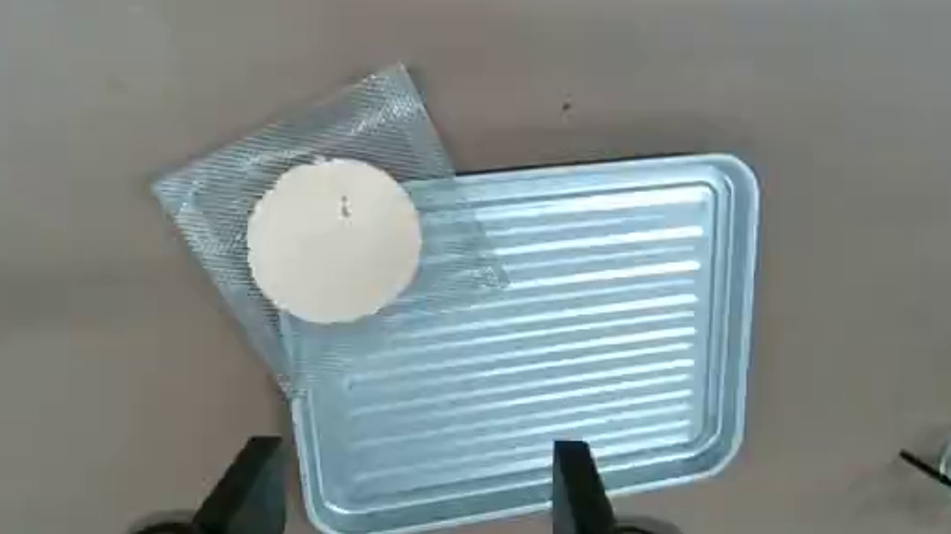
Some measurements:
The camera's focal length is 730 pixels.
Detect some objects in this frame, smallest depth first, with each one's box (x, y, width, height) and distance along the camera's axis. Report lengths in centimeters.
1. white round disc: [248, 160, 173, 164]; 35.1 cm
2. clear mesh sheet: [153, 65, 351, 331]; 35.3 cm

